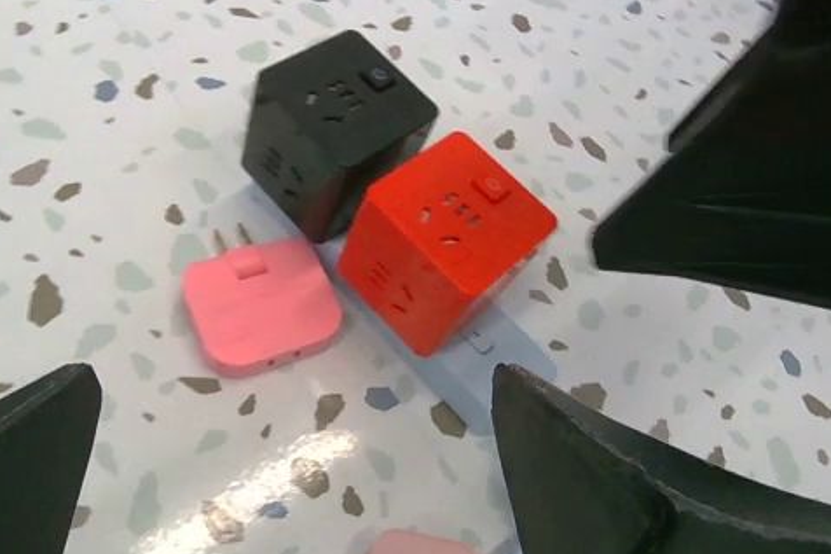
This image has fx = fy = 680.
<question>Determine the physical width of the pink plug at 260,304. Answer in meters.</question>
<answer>0.065 m</answer>
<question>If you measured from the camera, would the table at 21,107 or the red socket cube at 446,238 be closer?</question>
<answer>the red socket cube</answer>
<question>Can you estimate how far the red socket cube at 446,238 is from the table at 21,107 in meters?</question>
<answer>0.234 m</answer>
